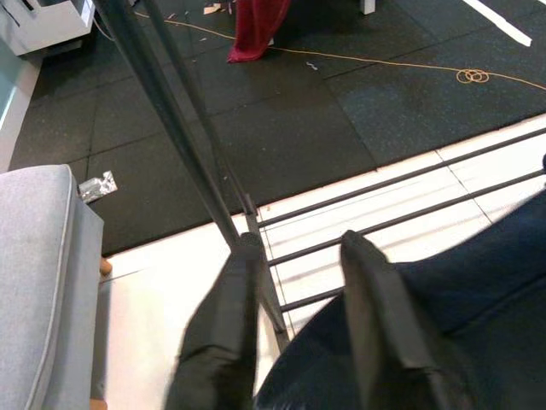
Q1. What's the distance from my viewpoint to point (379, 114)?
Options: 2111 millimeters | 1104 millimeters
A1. 1104 millimeters

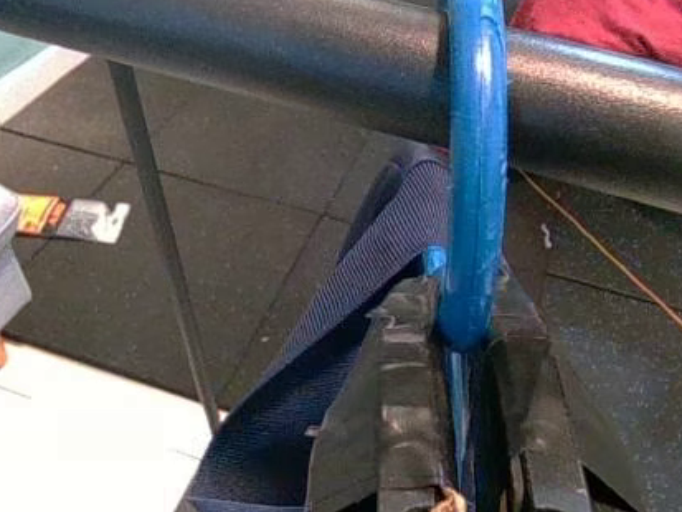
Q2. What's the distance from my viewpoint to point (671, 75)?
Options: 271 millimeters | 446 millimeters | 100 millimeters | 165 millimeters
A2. 100 millimeters

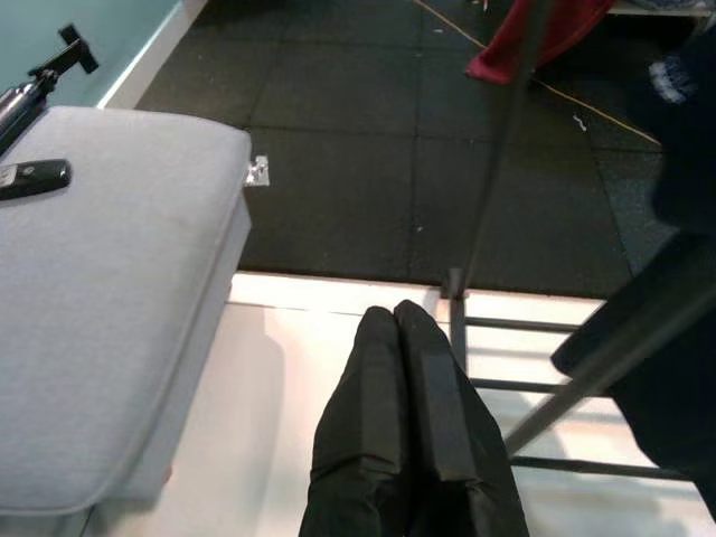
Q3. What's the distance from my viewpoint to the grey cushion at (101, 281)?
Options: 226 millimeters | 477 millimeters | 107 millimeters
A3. 477 millimeters

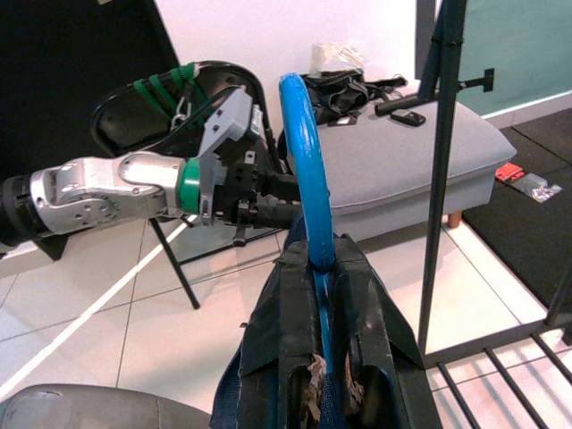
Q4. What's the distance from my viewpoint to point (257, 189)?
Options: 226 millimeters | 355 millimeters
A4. 355 millimeters

